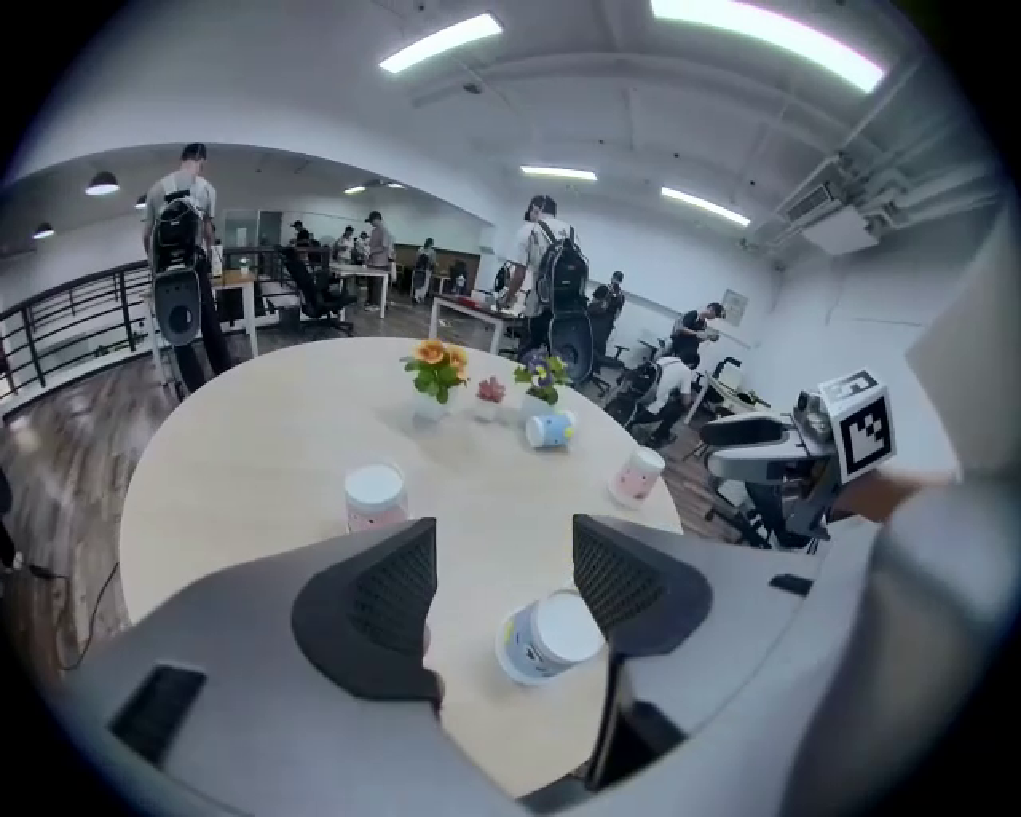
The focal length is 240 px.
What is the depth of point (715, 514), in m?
1.488
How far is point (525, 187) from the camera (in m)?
4.015
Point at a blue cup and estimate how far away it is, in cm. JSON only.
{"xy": [547, 430], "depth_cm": 41.5}
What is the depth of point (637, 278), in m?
3.737
